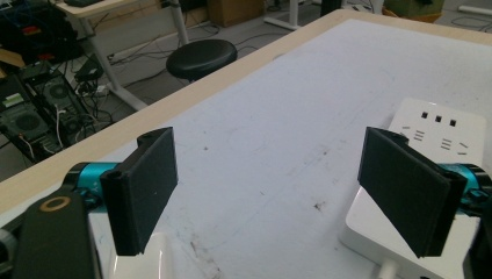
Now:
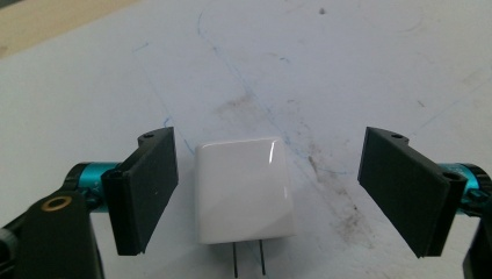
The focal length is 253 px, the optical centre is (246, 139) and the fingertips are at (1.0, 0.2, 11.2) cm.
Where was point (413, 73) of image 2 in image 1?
[258, 175]
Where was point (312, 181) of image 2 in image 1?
[192, 258]
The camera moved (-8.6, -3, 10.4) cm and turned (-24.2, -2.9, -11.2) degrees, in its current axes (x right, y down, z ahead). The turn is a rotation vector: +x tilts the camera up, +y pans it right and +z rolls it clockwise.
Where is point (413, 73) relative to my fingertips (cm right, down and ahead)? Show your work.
Same point in image 1: (258, 175)
Lens distortion: small
Without the rotation = (258, 175) rotated by (24.2, 2.9, 11.2) degrees = (275, 70)
Parallax in x = 275 − 413 = -138 px
Pixels from centre = 275 − 246 = 29 px
Depth = (focal length × move right − pixels from centre × move ahead) / parallax = (253 × (-8.6) − 29 × 10.4) / (-138) = (-2175.8 − 301.6) / (-138) = -2477.4 / (-138) = 18.0 cm
Right of the camera ≈ 12.1 cm
Down from the camera ≈ -4.7 cm
Offset = (right, down, depth) − fingertips = (12.1, -4.7, 18.0) − (1.0, 0.2, 11.2) = (11.1, -4.9, 6.8) cm
Would closing now pinch that exact spot? no
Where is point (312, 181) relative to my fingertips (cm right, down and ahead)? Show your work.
Same point in image 1: (192, 258)
Lens distortion: small
Without the rotation = (192, 258) rotated by (24.2, 2.9, 11.2) degrees = (199, 133)
Parallax in x = 199 − 312 = -113 px
Pixels from centre = 199 − 246 = -47 px
Depth = (focal length × move right − pixels from centre × move ahead) / parallax = (253 × (-8.6) − (-47) × 10.4) / (-113) = (-2175.8 − (-488.8)) / (-113) = -1687 / (-113) = 14.9 cm
Right of the camera = (x − centre x) × depth / focal length = (312 − 246) × 14.9 / 253 = 3.9 cm
Down from the camera = (y − centre y) × depth / focal length = (181 − 139) × 14.9 / 253 = 2.5 cm
Offset = (right, down, depth) − fingertips = (3.9, 2.5, 14.9) − (1.0, 0.2, 11.2) = (2.9, 2.3, 3.7) cm
Would closing now pinch that exact spot? no
